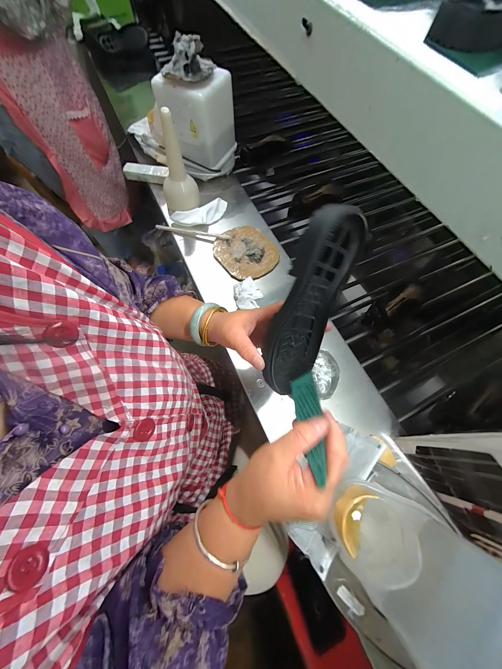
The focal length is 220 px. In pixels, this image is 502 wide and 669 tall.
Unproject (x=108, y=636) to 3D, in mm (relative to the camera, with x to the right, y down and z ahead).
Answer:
(-120, 255, 184)

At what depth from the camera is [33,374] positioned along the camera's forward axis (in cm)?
18.2

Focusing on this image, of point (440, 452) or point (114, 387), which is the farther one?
point (440, 452)

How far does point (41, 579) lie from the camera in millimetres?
154

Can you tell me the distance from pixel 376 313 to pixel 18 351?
0.583 metres

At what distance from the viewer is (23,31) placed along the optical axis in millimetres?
469

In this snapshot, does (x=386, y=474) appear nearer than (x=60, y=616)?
No

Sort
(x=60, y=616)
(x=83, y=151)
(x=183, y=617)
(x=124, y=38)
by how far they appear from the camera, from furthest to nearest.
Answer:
(x=124, y=38), (x=83, y=151), (x=183, y=617), (x=60, y=616)

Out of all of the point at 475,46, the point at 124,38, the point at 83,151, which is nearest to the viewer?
the point at 475,46

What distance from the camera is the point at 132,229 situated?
124.0 centimetres

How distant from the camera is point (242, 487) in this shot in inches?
7.64

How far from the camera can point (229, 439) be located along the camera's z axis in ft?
1.707

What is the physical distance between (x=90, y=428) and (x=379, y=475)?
43.8cm

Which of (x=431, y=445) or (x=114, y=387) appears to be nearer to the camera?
(x=114, y=387)

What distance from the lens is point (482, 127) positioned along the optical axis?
7.88 inches

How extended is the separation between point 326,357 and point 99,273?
14.03 inches

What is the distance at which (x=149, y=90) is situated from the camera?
3.401 ft

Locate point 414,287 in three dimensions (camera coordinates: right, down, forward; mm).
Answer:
(403, -115, 537)

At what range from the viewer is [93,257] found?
0.774ft

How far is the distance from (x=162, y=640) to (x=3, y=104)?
1118 millimetres

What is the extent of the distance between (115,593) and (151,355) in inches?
8.62

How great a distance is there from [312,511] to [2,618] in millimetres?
207

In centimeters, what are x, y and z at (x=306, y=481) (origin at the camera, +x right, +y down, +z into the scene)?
(4.5, 11.8, 17.4)
